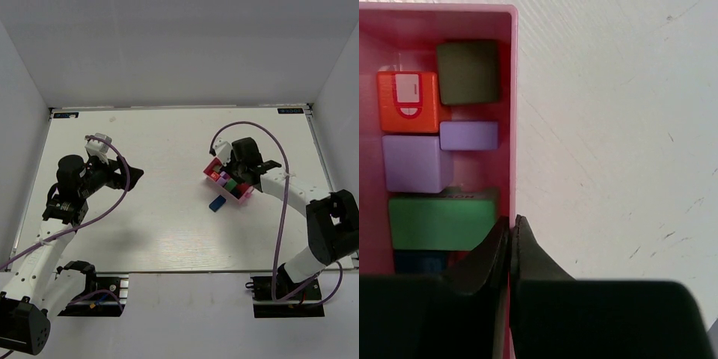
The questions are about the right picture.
<question>If I'm looking through this camera, how far away is the red block at (408, 101)?
[A] 1006 mm
[B] 278 mm
[C] 146 mm
[D] 528 mm</question>
<answer>C</answer>
<question>Give me the depth of the green block at (441, 220).
[A] 720 mm
[B] 164 mm
[C] 268 mm
[D] 439 mm</question>
<answer>B</answer>
<question>Planning a pinch grasp on the dark block at (468, 71): how wide is it?
[A] 29 mm
[B] 17 mm
[C] 49 mm
[D] 10 mm</question>
<answer>A</answer>
<question>So how far away from us is the lilac cube at (412, 162) in this picture?
[A] 306 mm
[B] 431 mm
[C] 154 mm
[D] 217 mm</question>
<answer>C</answer>
<question>teleop here, will the red block at (408, 101) fit between the pads at 60 mm open?
[A] No
[B] Yes</question>
<answer>B</answer>
